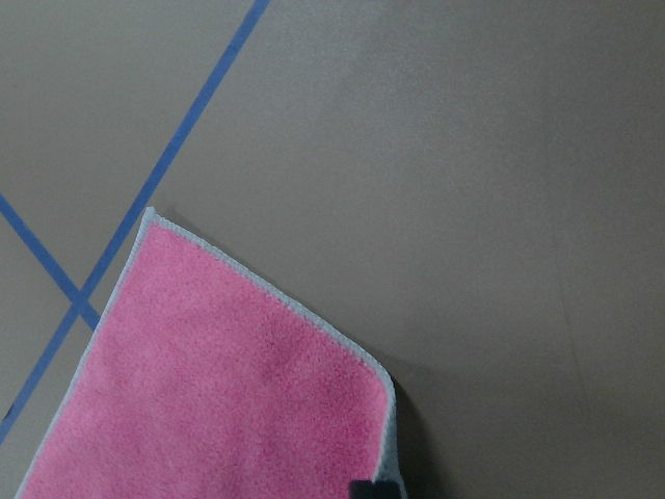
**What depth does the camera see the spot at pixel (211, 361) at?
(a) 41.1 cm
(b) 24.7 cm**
b

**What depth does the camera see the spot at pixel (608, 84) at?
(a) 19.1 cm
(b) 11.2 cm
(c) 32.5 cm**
a

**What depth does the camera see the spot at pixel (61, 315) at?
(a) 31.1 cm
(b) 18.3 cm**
a

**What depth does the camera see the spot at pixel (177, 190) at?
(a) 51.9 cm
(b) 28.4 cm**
b

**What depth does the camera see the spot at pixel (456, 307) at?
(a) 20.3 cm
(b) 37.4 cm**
a

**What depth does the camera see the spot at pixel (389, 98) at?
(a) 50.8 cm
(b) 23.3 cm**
b

